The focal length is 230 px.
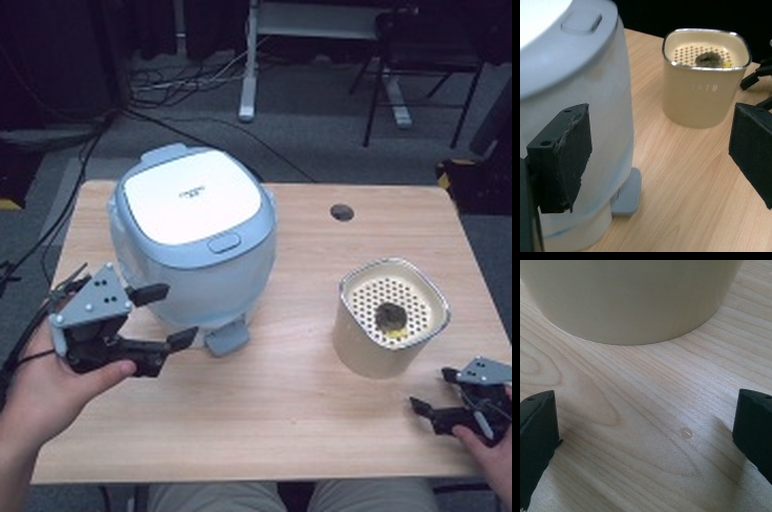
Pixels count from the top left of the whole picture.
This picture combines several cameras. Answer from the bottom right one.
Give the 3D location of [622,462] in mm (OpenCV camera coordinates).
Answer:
(-10, 32, 95)

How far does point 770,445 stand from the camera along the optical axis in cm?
7.2

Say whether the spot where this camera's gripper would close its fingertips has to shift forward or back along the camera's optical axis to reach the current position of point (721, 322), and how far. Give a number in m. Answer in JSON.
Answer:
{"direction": "forward", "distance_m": 0.026}

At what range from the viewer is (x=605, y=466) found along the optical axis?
0.094 meters

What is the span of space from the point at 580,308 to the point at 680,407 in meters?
0.067

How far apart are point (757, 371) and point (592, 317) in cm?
8.8

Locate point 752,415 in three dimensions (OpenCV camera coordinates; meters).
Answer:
(0.035, 0.010, 0.078)

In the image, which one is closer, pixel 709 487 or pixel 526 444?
pixel 526 444

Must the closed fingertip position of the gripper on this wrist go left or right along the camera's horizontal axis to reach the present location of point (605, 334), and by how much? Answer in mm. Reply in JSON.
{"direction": "left", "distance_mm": 20}

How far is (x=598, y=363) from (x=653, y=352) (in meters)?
0.030

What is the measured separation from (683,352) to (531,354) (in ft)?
0.268

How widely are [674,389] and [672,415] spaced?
14 millimetres

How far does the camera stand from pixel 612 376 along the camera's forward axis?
115mm

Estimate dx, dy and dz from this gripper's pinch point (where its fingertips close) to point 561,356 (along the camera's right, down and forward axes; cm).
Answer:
(-4.4, -2.3, 0.6)

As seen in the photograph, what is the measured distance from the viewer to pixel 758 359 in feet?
0.418

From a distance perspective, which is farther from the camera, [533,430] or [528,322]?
[528,322]

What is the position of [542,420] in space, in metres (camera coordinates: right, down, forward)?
(-0.034, 0.011, 0.072)

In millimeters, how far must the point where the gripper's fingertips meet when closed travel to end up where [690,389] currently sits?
24

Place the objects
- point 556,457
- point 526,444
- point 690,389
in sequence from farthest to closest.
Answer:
point 690,389 → point 556,457 → point 526,444

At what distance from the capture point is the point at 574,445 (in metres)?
0.097

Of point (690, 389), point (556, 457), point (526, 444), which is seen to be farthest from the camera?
point (690, 389)

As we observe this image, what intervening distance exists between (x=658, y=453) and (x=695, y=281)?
0.076 m

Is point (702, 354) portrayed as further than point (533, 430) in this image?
Yes

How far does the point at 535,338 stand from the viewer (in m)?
0.124

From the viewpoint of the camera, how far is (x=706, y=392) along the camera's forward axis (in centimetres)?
11.5

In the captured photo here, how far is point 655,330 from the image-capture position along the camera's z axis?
0.390 feet

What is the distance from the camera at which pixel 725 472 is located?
0.097m
